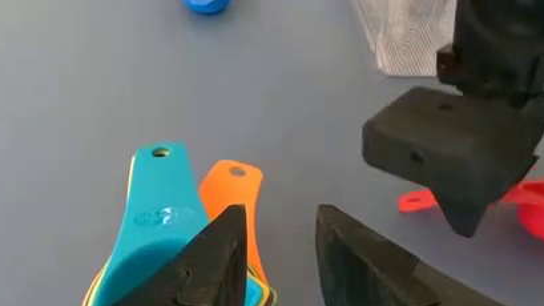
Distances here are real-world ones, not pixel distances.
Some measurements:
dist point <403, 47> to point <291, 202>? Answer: 6.6 inches.
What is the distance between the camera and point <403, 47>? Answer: 14.1 inches.
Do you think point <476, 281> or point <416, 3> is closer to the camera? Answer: Point <476, 281>.
